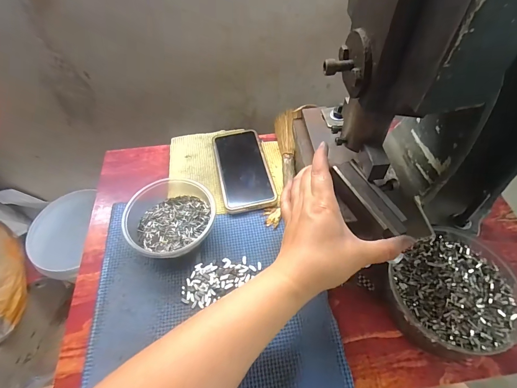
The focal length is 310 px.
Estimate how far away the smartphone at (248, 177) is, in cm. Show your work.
Edge pixels: (238, 132), (253, 210)
Actual size across the view ≈ 12.3 cm
Apparent size = √((253 - 238)² + (210 - 132)²) = 79 px
Distance = focal length × actual size / apparent size = 310 × 12.3 / 79 = 48.3 cm
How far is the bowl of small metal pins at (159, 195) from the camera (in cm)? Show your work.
Edge pixels: (121, 215), (215, 215)
Actual size across the view ≈ 12.2 cm
Apparent size = 215 - 121 = 94 px
Distance = focal length × actual size / apparent size = 310 × 12.2 / 94 = 40.2 cm
